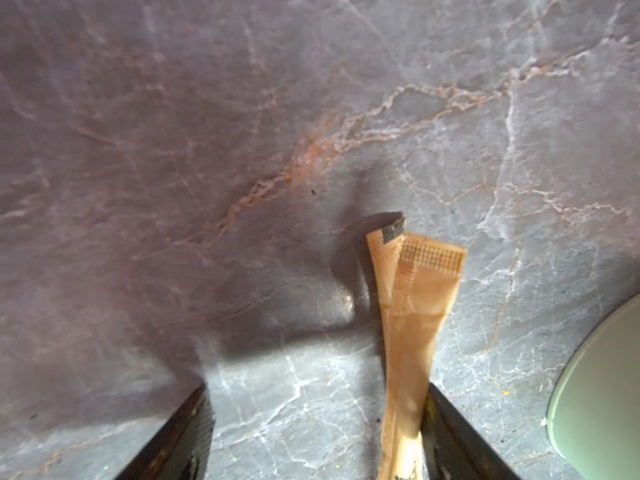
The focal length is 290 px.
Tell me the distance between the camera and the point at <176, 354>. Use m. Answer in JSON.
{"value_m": 0.089}

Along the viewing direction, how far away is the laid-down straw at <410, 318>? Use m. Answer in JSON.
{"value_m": 0.087}

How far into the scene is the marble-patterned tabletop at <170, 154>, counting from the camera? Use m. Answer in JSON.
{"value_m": 0.070}

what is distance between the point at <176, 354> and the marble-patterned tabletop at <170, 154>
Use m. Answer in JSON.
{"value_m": 0.055}

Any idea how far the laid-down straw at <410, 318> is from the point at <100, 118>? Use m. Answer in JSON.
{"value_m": 0.092}

